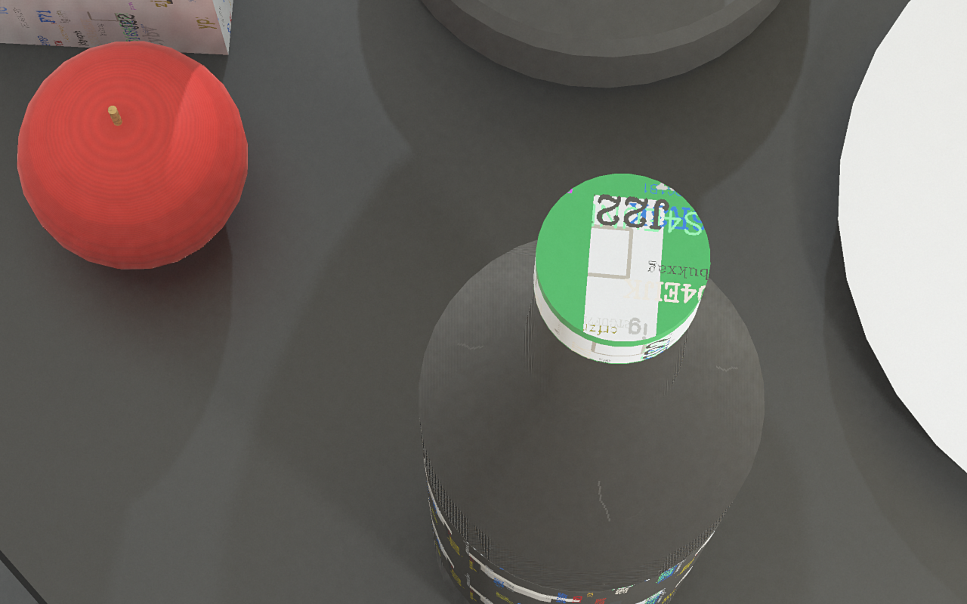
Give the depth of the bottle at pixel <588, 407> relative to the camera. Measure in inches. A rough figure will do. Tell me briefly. Maybe 18 in.
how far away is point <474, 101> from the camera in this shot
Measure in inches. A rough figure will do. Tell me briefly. Approximately 29 in.
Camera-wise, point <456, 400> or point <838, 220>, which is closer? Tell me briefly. Closer: point <456, 400>
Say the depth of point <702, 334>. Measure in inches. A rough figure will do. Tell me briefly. That's 19 in.
